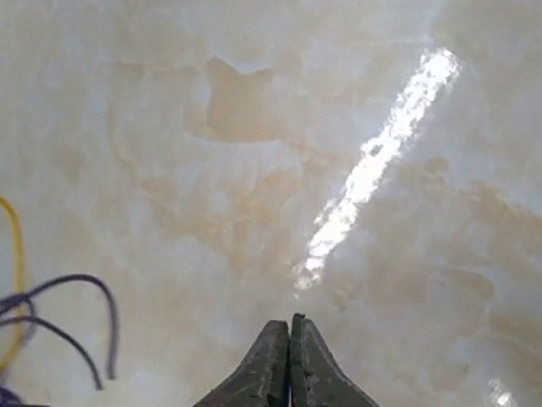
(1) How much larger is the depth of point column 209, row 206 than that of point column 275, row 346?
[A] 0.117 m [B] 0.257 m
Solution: A
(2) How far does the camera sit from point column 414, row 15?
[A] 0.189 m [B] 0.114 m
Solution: A
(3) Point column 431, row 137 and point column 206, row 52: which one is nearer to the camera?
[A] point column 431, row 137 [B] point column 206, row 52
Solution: A
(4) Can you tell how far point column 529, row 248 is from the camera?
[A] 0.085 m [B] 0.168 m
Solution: B
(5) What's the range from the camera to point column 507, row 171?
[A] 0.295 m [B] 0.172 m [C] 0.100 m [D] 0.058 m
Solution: B
